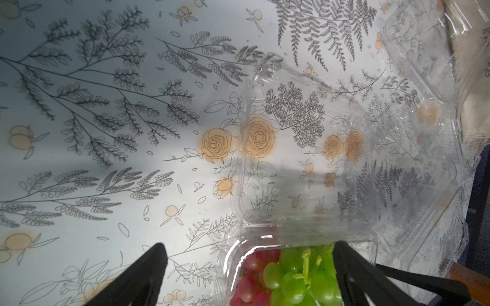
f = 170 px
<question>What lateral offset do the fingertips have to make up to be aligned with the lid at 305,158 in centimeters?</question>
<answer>Right: 6.7 cm.</answer>
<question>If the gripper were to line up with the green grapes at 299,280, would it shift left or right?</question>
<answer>Right.</answer>
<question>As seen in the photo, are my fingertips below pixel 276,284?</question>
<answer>No.</answer>
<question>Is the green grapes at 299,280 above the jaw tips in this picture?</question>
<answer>No.</answer>
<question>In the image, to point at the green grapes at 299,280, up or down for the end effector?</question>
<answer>Down.</answer>
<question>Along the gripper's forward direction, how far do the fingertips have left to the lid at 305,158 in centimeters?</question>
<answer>About 11.3 cm.</answer>
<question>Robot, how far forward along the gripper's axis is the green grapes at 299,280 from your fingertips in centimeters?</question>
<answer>About 1.4 cm.</answer>
